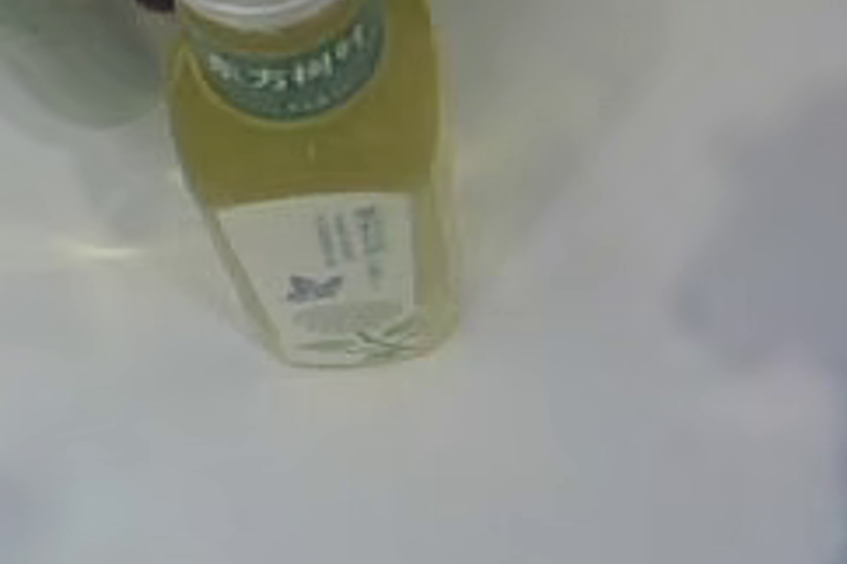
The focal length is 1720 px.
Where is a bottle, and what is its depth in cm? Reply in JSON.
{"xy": [309, 78], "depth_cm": 34.4}
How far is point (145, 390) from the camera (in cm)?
50.1
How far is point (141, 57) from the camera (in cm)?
51.3
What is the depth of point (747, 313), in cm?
49.1
